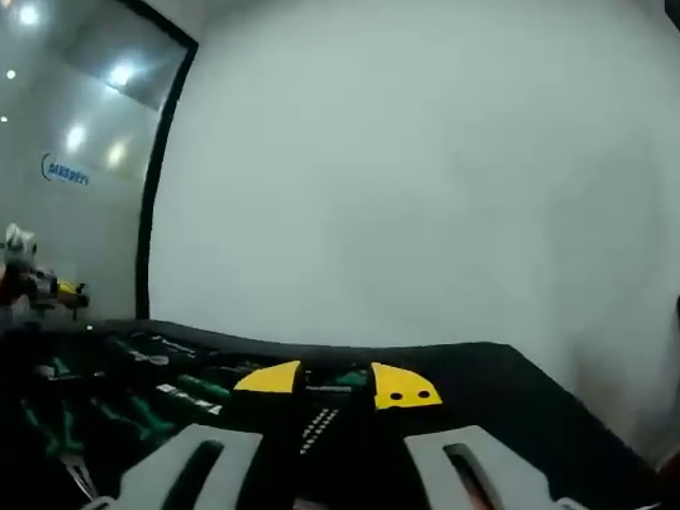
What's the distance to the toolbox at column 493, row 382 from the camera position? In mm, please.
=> Roughly 269 millimetres from the viewpoint.
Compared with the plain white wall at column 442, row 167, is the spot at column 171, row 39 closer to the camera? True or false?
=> False
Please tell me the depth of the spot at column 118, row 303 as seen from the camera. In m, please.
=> About 0.810 metres.
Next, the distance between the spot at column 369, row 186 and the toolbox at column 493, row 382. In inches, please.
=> That's roughly 19.8 inches.
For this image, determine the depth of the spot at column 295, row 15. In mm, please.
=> Approximately 798 millimetres.
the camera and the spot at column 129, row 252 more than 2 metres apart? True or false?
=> False
